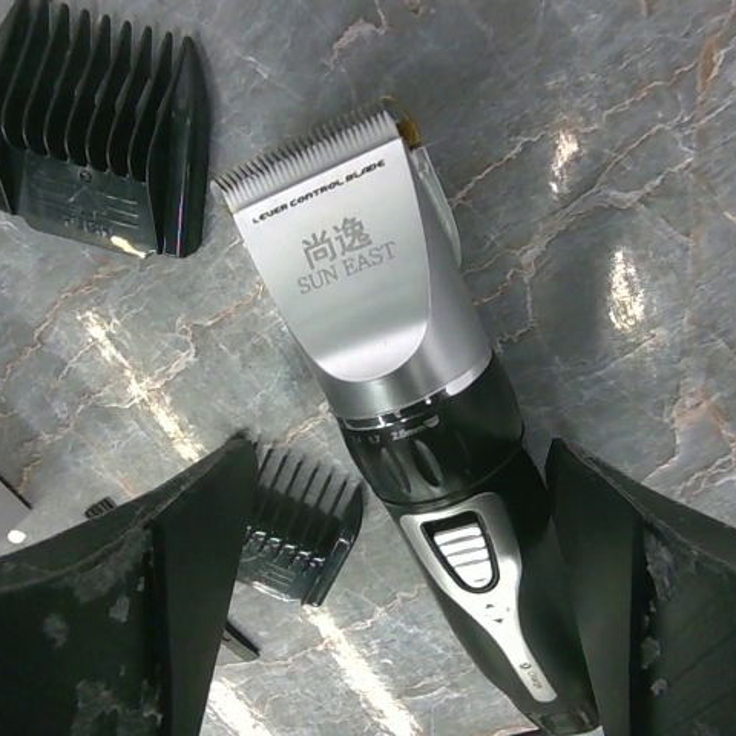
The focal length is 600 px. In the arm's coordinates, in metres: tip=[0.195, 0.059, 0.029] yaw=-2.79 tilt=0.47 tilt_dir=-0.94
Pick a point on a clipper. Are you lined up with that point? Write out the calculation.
Clipper: pixel (341, 213)
Spot straight below the gripper: (400, 452)
Error right in the picture ≈ -0.009 m
Error up in the picture ≈ 0.060 m
Picture right, in the arm's axes = (cos(yaw), sin(yaw)) = (cos(-2.79), sin(-2.79)) = (-0.939, -0.344)
Picture up, in the arm's axes = (-sin(yaw), cos(yaw)) = (0.344, -0.939)
Move = error right * picture right + error up * picture up = -0.009 * (-0.939, -0.344) + 0.060 * (0.344, -0.939) = (0.029, -0.053) m
Target = tip + move = (0.195, 0.059) + (0.029, -0.053) = (0.224, 0.006) m
Distance to move = sqrt(0.029^2 + (-0.053)^2) = 0.060 m
Lined up (within 0.02 m)? 0.060 >= 0.02, so no
